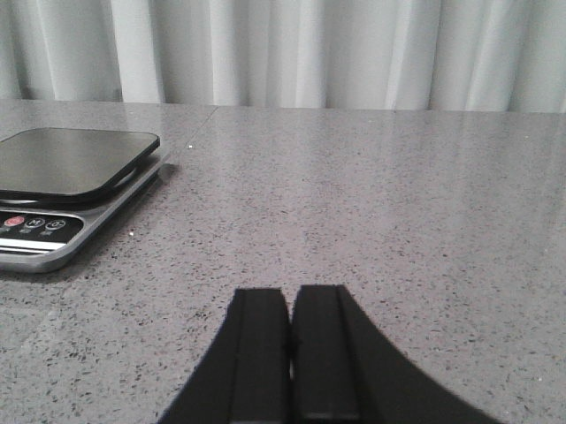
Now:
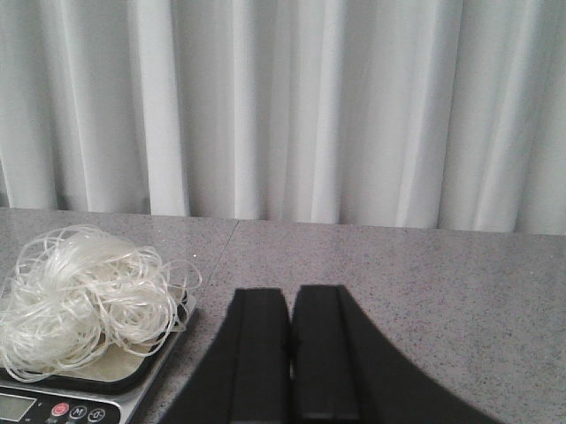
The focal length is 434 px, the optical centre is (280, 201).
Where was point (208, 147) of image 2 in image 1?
[182, 25]
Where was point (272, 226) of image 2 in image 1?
[254, 110]
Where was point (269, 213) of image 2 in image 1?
[251, 98]
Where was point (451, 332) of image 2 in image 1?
[443, 177]
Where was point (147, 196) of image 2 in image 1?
[118, 86]
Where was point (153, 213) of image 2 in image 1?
[125, 100]
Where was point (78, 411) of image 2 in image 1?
[34, 222]
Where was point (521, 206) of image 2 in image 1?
[515, 84]
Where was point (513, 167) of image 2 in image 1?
[509, 36]
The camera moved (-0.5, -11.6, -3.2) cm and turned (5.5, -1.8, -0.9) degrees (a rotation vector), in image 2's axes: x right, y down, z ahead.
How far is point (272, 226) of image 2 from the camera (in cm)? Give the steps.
In image 1: (254, 110)
Lens distortion: small
Corrected for the turn = (254, 110) rotated by (-5.5, 1.8, 0.9) degrees = (269, 153)
Shift in y = 153 - 226 = -73 px
Pixels from centre = 153 - 201 = -48 px
Depth = (focal length * move down - pixels from centre * move ahead) / shift = (434 * (-11.6) - (-48) * (-3.2)) / (-73) = (-5034.4 - 153.6) / (-73) = -5188 / (-73) = 71.1 cm
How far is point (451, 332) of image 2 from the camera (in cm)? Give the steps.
In image 1: (443, 177)
Lens distortion: small
Corrected for the turn = (443, 177) rotated by (-5.5, 1.8, 0.9) degrees = (459, 221)
Shift in y = 221 - 332 = -111 px
Pixels from centre = 221 - 201 = 20 px
Depth = (focal length * move down - pixels from centre * move ahead) / shift = (434 * (-11.6) - 20 * (-3.2)) / (-111) = (-5034.4 - (-64)) / (-111) = -4970.4 / (-111) = 44.8 cm
